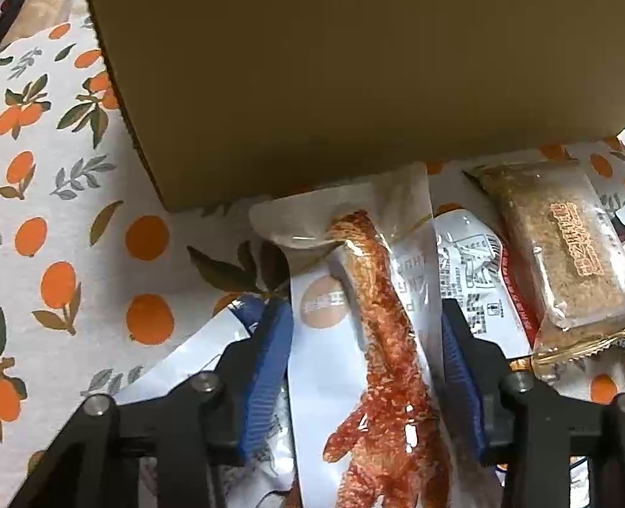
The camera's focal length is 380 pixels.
Which has the lower depth value, the spot at pixel (342, 148) or the spot at pixel (373, 389)?
(A) the spot at pixel (342, 148)
(B) the spot at pixel (373, 389)
Answer: B
What distance separates the cardboard box at (369, 46) from the chicken-foot packet at (378, 387)?
(A) 49 millimeters
(B) 209 millimeters
(C) 102 millimeters
(D) 24 millimeters
Answer: C
Judging from the image, how far is the spot at pixel (122, 187) from the spot at pixel (483, 292)?
(A) 81 millimeters
(B) 324 millimeters
(C) 647 millimeters
(D) 163 millimeters
Answer: D
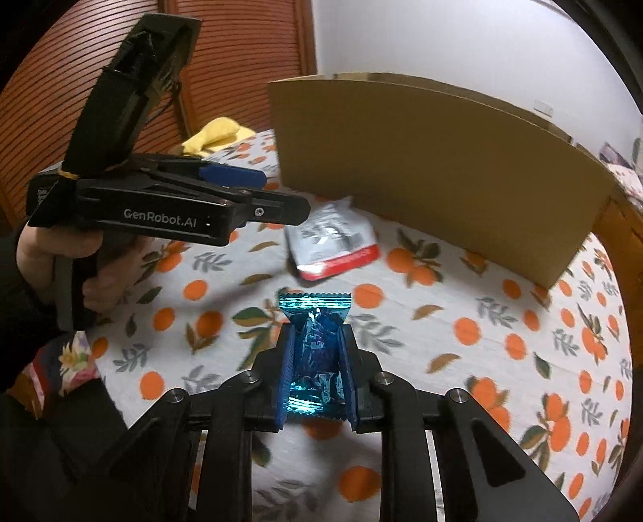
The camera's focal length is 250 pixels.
Which has the lower depth value, the pouch at (334, 241) or the shiny blue snack packet at (316, 353)?
(A) the shiny blue snack packet
(B) the pouch
Answer: A
What distance separates the spot at pixel (404, 223) from the pouch at (334, 241)?
(A) 75 millimeters
(B) 284 millimeters
(C) 146 millimeters
(D) 39 millimeters
Answer: A
Judging from the image, how far is the spot at pixel (213, 375) from the shiny blue snack packet at (316, 353)?
(A) 69 millimeters
(B) 15 millimeters
(C) 147 millimeters
(D) 33 millimeters
Answer: A
